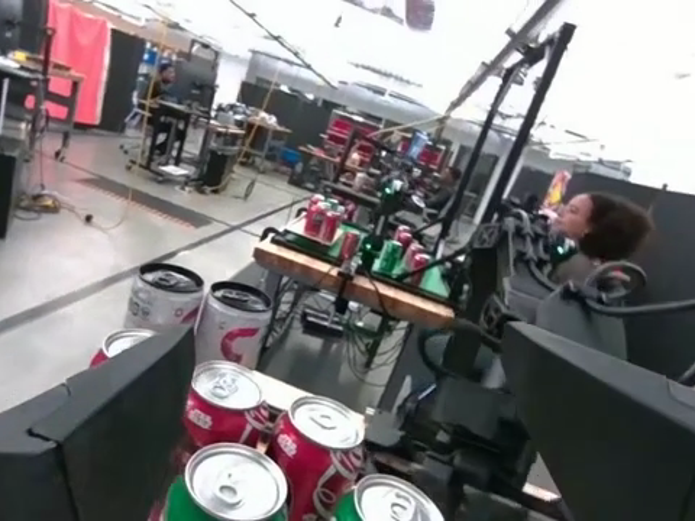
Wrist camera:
Q1. How far away does pixel (297, 472) sit from the point where this was shot?
A1. 0.29 m.

Q2. Camera distance of pixel (61, 93)?
A2. 4.84 m.

Q3. Estimate the real-world distance between pixel (241, 317) and pixel (320, 26).
A3. 5.51 m.

Q4. Does the gap between the lens and pixel (314, 225) exceed 3 m?
A4. No.

Q5. From the camera, how far is pixel (99, 313)?
A5. 2.46 m.

Q6. Pixel (116, 201): how much farther than pixel (241, 317)?
A6. 4.07 m.

Q7. Find the distance between pixel (320, 26) and the camera.
A7. 5.20 m.

